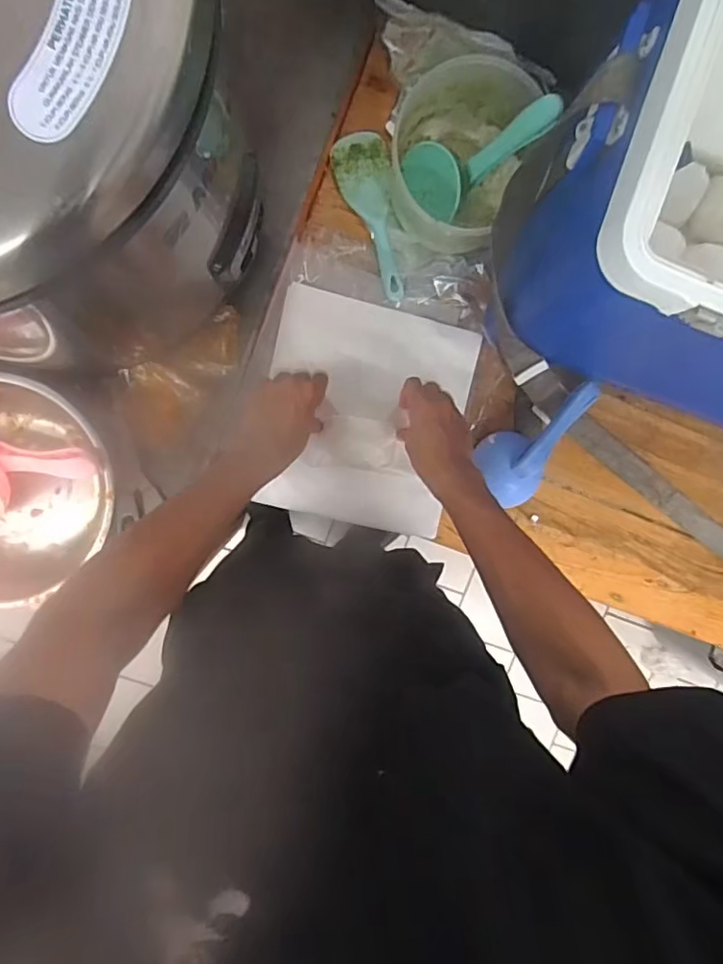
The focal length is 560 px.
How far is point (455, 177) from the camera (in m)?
0.59
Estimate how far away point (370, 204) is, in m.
0.68
